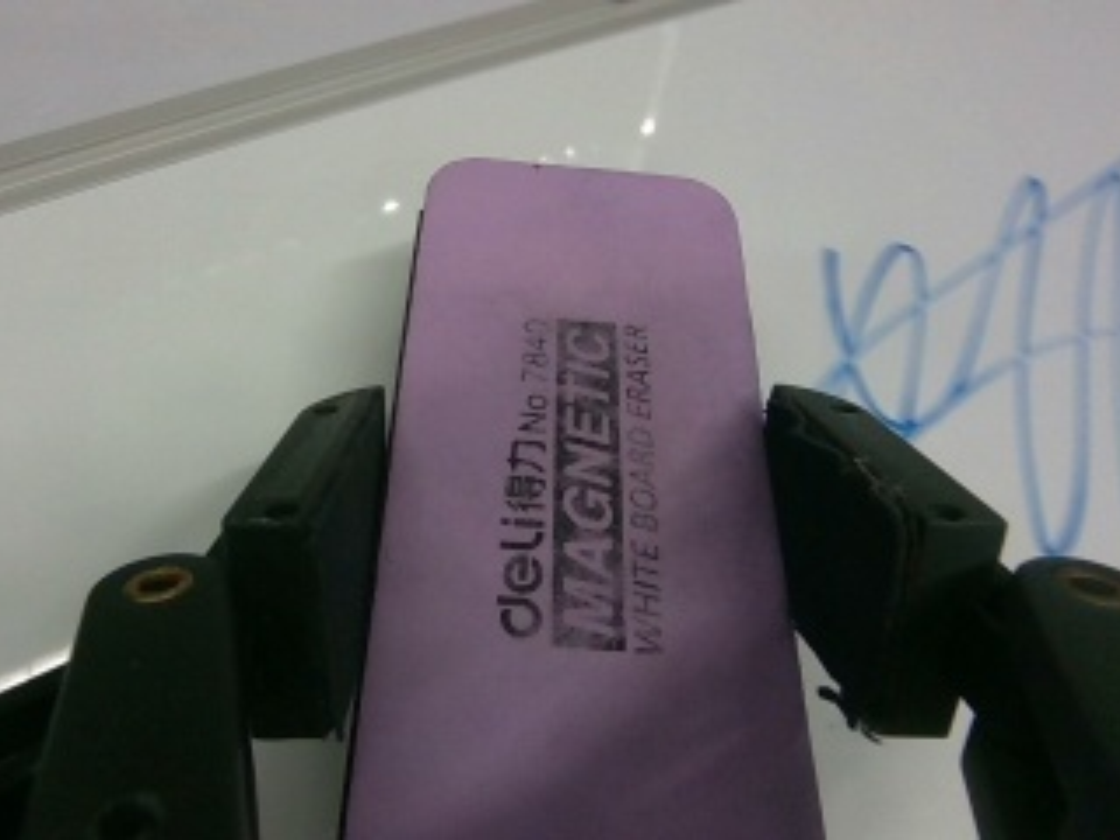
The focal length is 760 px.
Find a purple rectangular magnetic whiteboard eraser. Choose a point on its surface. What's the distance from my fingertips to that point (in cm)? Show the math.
Where the fingertips would meet: at (569, 471), depth ≈ 11.4 cm
Purple rectangular magnetic whiteboard eraser: at (582, 691), depth ≈ 7.7 cm
Ahead = object depth − fingertip depth = 7.7 − 11.4 = -3.7 cm
Right of the fingertips ≈ -0.2 cm
Down from the fingertips ≈ 2.0 cm
Distance = √(ahead² + right² + down²) = √((-3.7)² + (-0.2)² + 2.0²) = 4.2 cm
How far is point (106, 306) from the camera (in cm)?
14.2
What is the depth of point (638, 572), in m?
0.083
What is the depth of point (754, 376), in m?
0.097
